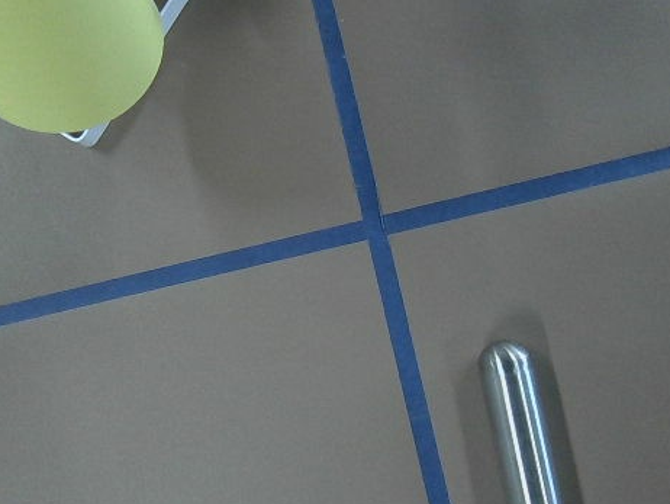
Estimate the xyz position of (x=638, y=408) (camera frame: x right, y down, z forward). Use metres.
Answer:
(0.139, 0.072, 0.309)

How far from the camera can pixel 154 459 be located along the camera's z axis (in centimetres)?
32.7

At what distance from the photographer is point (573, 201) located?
1.035 feet

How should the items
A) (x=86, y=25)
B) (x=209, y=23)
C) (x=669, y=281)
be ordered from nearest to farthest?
(x=86, y=25), (x=669, y=281), (x=209, y=23)

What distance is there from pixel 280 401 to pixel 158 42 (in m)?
0.17

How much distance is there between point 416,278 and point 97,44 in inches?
6.84

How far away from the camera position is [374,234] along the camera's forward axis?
1.057 ft

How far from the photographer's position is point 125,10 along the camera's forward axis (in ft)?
0.72

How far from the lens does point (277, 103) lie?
0.33 meters

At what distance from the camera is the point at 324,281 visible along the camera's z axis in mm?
323

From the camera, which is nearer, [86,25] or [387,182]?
[86,25]

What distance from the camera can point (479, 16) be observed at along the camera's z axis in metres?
0.32

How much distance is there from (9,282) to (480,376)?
23.7 cm

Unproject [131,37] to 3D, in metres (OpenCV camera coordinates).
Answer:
(-0.068, -0.072, 0.227)

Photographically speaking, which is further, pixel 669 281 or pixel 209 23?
pixel 209 23

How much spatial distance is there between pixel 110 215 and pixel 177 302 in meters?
0.06

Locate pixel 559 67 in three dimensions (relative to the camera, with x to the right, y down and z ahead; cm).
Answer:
(10.4, -8.5, 31.8)

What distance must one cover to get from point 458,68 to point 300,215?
0.10 meters

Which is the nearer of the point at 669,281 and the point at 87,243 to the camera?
the point at 669,281

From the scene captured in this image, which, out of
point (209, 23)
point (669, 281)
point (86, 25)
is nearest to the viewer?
point (86, 25)

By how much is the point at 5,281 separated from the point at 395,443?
0.21 meters

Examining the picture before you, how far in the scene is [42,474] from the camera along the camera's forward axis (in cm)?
33.1

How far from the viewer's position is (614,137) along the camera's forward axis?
31.5 cm
